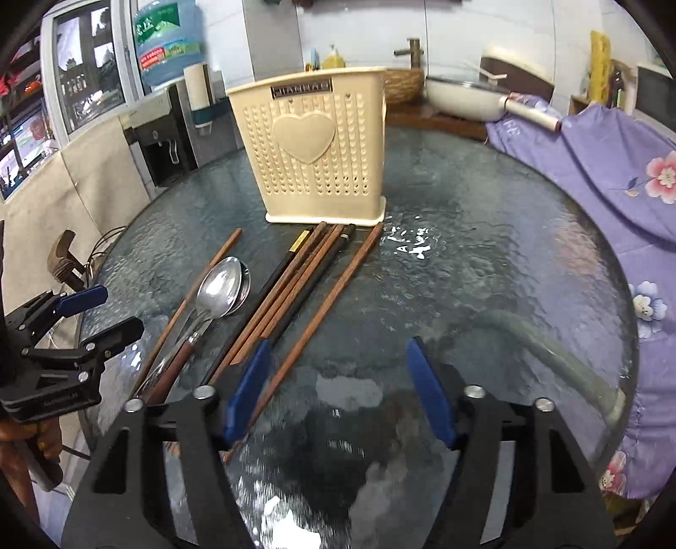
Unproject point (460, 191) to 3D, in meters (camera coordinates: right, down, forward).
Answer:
(0.163, -0.109, 0.307)

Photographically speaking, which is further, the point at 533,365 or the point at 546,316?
the point at 546,316

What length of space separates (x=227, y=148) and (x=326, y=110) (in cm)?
94.8

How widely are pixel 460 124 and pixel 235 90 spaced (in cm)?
66.3

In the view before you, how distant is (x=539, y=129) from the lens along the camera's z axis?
0.46 m

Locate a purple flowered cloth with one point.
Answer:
(600, 169)

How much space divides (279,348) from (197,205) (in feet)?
0.97

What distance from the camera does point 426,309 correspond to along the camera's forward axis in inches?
7.31

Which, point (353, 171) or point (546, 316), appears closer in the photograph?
point (546, 316)

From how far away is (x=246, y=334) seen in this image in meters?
0.18

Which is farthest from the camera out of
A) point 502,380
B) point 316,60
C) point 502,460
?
point 316,60

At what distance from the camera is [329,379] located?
0.512ft

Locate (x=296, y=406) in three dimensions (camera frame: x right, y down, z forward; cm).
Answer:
(-2.5, 8.2, 14.4)

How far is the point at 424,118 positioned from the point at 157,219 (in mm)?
708

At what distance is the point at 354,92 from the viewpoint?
0.17 metres

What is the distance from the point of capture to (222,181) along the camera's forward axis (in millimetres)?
405

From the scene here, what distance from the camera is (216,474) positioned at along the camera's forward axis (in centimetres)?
4.1

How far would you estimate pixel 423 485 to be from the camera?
3.98 inches
